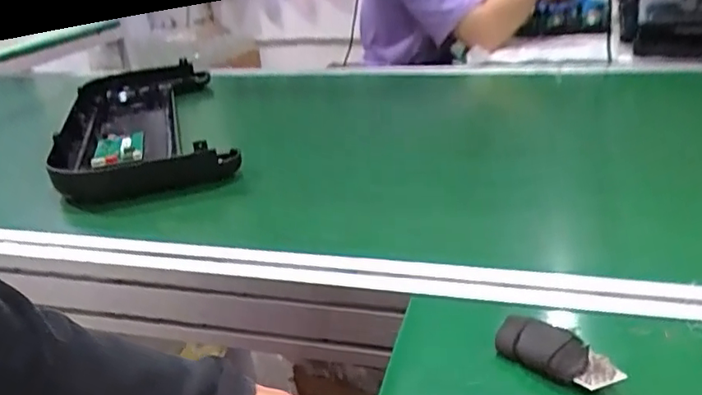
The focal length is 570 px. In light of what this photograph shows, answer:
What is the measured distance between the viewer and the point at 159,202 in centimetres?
62.7

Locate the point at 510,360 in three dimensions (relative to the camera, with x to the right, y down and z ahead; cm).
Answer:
(10.0, 10.2, 35.6)

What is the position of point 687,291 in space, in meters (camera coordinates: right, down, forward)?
(0.235, 0.066, 0.399)

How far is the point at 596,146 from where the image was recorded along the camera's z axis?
969mm

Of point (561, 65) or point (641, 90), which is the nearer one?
point (641, 90)

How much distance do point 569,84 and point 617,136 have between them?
199mm

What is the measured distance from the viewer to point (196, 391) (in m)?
0.28

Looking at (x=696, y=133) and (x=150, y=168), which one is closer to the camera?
(x=150, y=168)

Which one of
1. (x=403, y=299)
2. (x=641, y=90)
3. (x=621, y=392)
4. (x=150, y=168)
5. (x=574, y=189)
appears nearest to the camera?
(x=621, y=392)

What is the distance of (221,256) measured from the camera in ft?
1.68

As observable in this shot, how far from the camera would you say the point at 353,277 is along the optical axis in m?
0.46

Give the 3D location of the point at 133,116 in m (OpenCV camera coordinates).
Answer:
(-0.367, -0.137, 0.965)

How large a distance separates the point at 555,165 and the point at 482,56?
0.27m

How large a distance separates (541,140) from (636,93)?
6.76 inches

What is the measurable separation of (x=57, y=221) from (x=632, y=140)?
0.87 meters

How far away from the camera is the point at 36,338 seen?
244 mm

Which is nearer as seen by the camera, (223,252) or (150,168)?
(223,252)

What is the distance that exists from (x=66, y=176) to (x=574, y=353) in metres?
0.56

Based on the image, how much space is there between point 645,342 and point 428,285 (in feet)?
0.51

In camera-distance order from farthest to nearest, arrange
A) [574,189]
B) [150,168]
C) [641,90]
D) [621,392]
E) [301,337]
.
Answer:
[574,189] > [641,90] > [150,168] > [301,337] > [621,392]

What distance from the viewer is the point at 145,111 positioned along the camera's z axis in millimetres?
970

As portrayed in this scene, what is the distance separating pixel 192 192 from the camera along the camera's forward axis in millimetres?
635

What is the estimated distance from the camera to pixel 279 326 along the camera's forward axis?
0.49 m
